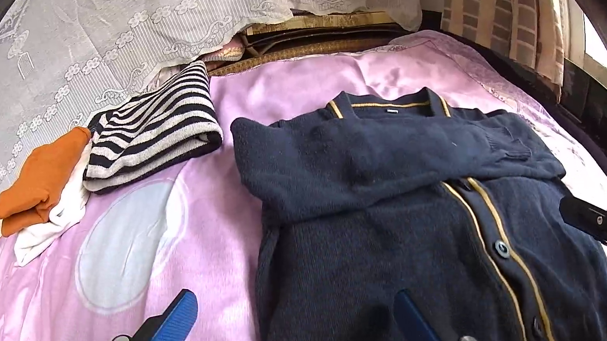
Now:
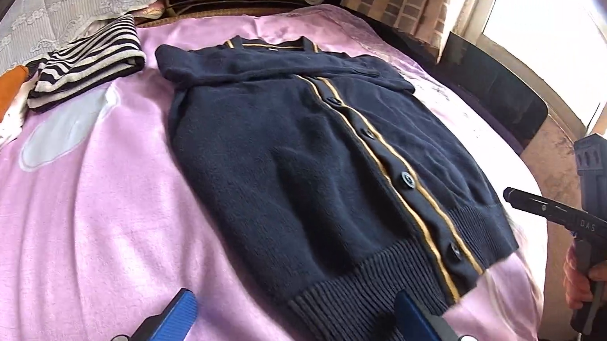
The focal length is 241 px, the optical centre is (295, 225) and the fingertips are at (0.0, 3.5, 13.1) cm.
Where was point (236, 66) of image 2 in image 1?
[353, 162]
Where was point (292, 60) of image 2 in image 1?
[434, 154]
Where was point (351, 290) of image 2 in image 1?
out of view
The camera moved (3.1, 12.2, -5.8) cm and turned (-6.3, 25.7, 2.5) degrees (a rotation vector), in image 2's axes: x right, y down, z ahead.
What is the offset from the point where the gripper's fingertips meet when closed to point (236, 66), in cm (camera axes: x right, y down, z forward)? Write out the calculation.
Match in image 1: (353, 162)
Lens distortion: too large to triangulate
Depth by eye ≈ 23.6 cm
Right of the camera ≈ -7.0 cm
Down from the camera ≈ -19.1 cm
From the fingertips = (right, down, depth) - fingertips = (-7.0, -19.1, 23.6) - (0.0, 3.5, 13.1) = (-7.0, -22.6, 10.5) cm
Between the fingers? no
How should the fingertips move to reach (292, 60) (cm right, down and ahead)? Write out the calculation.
Match in image 1: (434, 154)
Lens distortion: too large to triangulate
Depth by eye ≈ 24.7 cm
Right of the camera ≈ -0.4 cm
Down from the camera ≈ -20.4 cm
From the fingertips = (right, down, depth) - fingertips = (-0.4, -20.4, 24.7) - (0.0, 3.5, 13.1) = (-0.4, -23.9, 11.6) cm
Between the fingers? no
